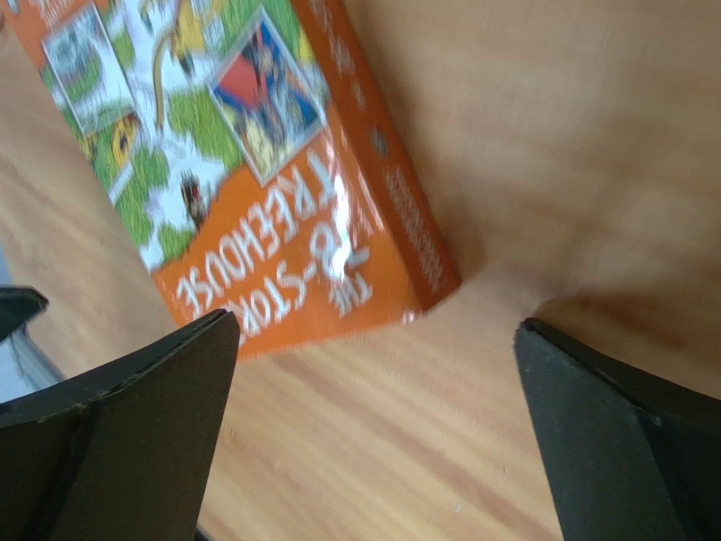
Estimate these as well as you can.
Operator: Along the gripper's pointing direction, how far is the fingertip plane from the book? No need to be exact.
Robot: 5 centimeters.
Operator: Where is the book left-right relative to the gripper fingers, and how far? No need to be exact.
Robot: Left by 5 centimeters.
